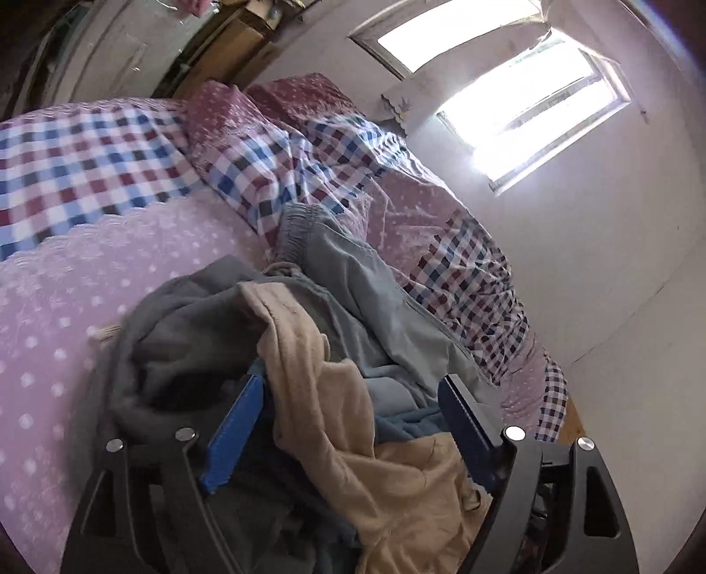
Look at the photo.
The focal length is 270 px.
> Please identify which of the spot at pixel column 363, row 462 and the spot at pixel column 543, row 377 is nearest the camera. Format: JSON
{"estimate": "spot at pixel column 363, row 462"}
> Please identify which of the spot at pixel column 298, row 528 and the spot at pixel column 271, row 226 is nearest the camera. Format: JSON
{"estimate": "spot at pixel column 298, row 528"}
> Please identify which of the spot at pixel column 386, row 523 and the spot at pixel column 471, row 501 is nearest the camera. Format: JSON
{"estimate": "spot at pixel column 386, row 523"}
